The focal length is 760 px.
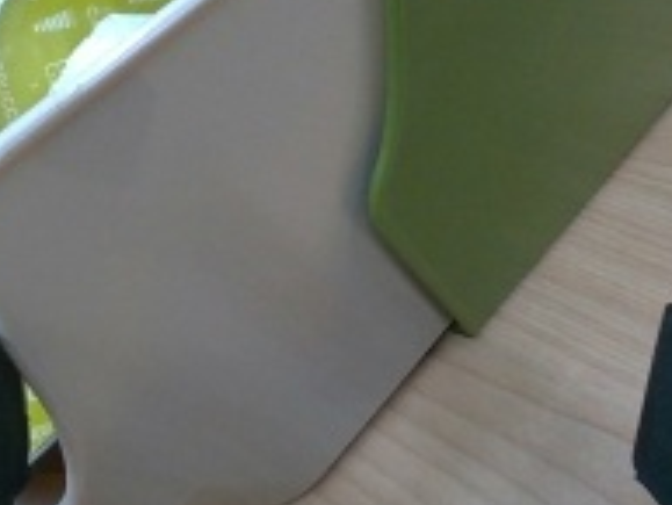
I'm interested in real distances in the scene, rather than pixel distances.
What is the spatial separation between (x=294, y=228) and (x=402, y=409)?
81 millimetres

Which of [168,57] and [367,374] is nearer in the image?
[168,57]

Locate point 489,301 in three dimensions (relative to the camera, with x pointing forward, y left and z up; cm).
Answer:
(18.3, -3.6, -1.2)

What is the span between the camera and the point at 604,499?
0.512 feet

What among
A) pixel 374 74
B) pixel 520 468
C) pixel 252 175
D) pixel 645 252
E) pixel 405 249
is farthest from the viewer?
pixel 645 252

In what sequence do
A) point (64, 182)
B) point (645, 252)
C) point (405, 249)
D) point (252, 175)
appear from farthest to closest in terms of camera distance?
point (645, 252)
point (405, 249)
point (252, 175)
point (64, 182)

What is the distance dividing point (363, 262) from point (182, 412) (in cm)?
4.9

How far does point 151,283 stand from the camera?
0.09 m

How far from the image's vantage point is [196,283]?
0.10m

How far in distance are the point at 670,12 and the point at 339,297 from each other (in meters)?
0.13

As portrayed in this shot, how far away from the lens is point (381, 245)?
145 millimetres

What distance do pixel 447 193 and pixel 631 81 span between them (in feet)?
0.27

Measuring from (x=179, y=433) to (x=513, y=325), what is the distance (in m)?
0.10

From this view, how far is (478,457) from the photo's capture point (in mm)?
166

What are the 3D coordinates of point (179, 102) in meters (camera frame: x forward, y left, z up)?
(0.083, 0.017, 0.016)

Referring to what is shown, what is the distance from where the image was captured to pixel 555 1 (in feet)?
0.49

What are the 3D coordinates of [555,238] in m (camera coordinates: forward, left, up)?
(0.204, -0.056, 0.003)

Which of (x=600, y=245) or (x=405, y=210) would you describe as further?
(x=600, y=245)

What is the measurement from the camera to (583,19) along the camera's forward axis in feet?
0.53

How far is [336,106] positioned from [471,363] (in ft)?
0.30

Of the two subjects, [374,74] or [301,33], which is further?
[374,74]

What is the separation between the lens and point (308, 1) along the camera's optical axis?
3.64 inches

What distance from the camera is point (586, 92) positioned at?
0.18 metres
